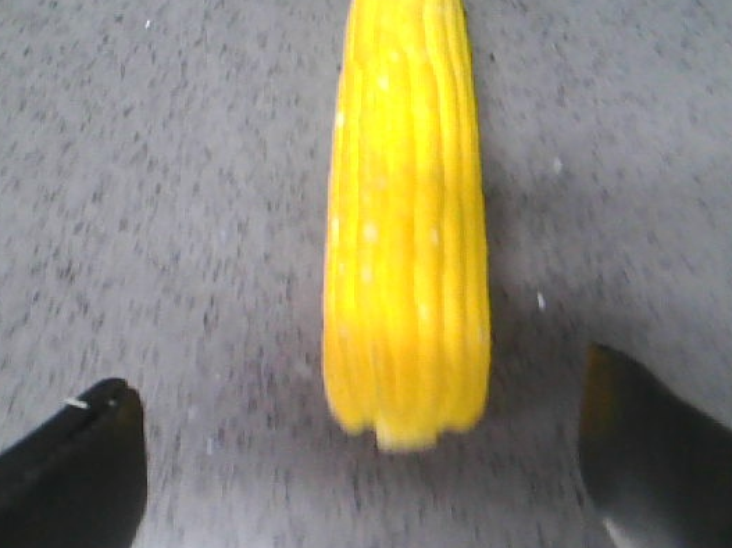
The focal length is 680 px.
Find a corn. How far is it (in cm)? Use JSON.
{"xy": [406, 255], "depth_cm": 19.8}
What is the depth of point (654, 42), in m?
0.28
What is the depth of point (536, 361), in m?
0.24
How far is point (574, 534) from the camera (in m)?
0.22
